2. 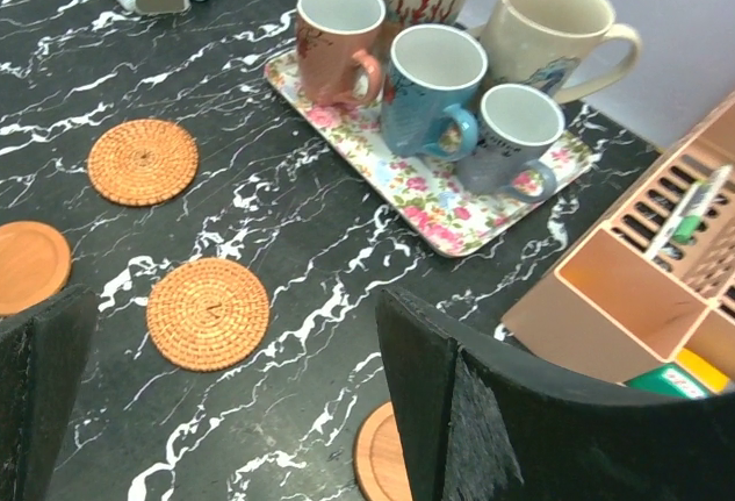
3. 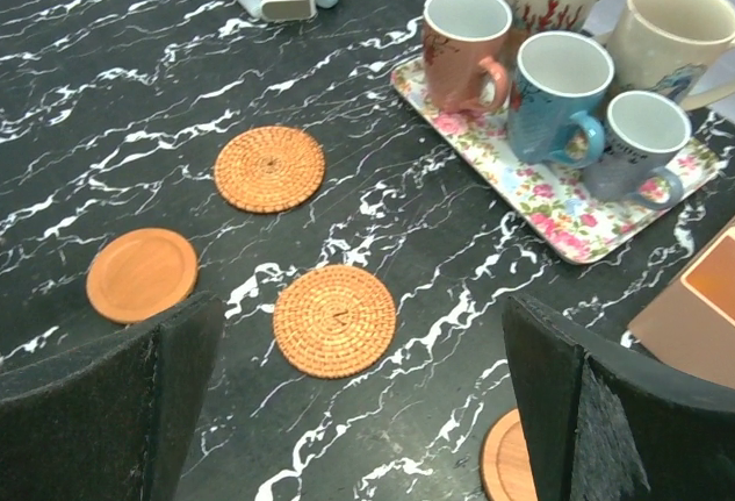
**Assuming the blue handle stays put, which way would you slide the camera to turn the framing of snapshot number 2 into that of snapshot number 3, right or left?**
Left

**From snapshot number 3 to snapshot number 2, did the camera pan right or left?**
Right

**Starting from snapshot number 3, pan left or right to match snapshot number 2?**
Right

